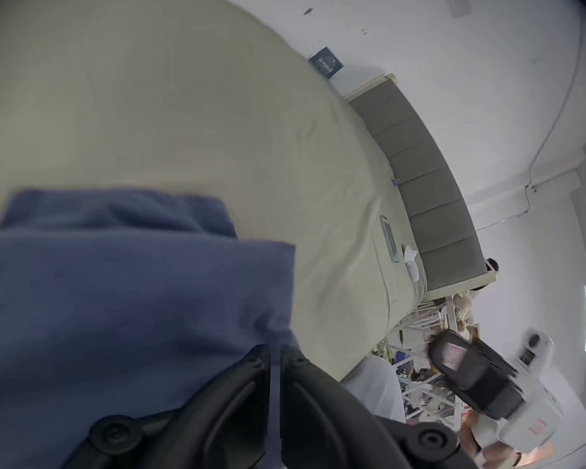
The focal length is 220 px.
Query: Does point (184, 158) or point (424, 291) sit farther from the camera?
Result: Point (424, 291).
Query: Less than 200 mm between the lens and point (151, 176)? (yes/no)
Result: Yes.
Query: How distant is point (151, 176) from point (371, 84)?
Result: 1394 mm.
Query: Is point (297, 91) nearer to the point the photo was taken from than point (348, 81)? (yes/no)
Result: Yes.
